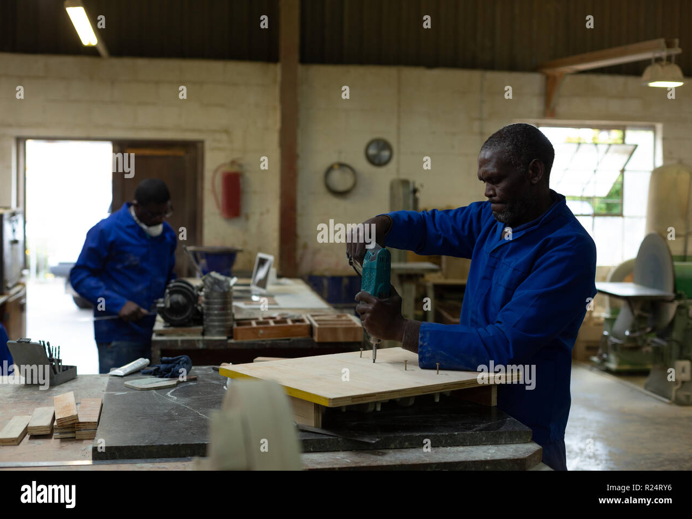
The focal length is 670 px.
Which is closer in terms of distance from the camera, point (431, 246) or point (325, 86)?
point (431, 246)

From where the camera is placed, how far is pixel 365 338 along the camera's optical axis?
331 cm

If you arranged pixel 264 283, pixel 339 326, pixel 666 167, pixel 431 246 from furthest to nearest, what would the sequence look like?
pixel 666 167
pixel 264 283
pixel 339 326
pixel 431 246

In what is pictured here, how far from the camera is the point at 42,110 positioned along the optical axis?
22.5 ft

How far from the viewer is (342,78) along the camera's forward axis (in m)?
7.28

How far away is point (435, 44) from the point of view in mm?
7496

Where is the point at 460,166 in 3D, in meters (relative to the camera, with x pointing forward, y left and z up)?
(7.53, -1.30, 1.05)

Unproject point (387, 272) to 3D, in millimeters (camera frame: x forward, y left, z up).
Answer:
(1756, -110, -34)

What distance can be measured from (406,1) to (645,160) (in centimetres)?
330

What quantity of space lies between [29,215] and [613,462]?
369 inches

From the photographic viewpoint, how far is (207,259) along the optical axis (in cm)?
518

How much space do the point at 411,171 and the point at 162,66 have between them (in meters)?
2.90

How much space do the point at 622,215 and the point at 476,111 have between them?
82.6 inches

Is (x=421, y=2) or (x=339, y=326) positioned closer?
(x=339, y=326)

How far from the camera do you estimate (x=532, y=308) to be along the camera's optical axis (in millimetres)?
1663

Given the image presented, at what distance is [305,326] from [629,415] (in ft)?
10.3

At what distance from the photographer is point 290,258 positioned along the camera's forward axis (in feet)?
23.4

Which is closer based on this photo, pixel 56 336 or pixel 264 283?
pixel 264 283

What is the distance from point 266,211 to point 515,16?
141 inches

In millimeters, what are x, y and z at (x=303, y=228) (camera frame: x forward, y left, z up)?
(7344, 473, 338)

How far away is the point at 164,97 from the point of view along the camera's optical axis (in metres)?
7.05

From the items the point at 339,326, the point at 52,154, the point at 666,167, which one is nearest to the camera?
the point at 339,326

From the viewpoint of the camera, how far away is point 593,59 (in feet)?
21.6
